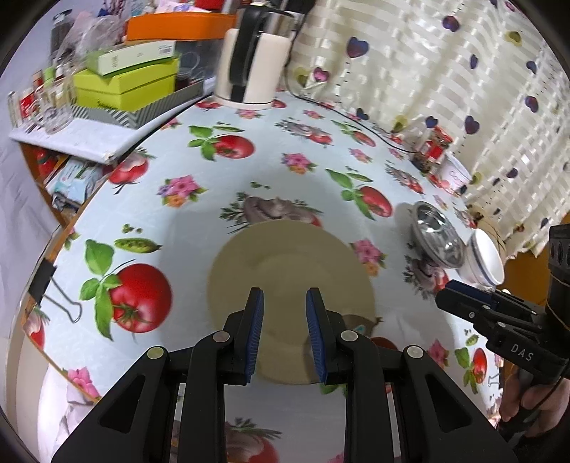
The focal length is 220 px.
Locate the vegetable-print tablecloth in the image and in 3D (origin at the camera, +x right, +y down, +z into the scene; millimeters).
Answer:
(228,178), at (-71, -78, 271)

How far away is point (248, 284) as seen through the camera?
0.580 ft

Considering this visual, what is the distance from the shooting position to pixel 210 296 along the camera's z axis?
6.00 inches

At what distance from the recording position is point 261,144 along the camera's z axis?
33.5 centimetres

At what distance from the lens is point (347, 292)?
194 millimetres

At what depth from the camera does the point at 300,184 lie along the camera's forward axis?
0.302m

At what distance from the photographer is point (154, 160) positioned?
25.4 centimetres

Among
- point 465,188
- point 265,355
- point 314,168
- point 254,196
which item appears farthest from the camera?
point 465,188

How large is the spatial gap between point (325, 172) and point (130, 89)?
384 millimetres

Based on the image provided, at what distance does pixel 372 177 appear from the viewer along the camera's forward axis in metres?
0.377

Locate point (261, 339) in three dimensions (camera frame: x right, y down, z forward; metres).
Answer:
(-0.016, 0.076, 0.153)

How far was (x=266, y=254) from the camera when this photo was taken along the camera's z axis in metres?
0.198

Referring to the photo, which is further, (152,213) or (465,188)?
(465,188)

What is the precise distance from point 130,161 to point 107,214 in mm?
93

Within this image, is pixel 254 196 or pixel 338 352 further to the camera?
pixel 254 196

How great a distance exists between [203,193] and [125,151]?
0.619ft

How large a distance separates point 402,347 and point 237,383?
217 millimetres

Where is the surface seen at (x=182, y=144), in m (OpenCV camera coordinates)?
(-0.152, -0.143, 0.286)
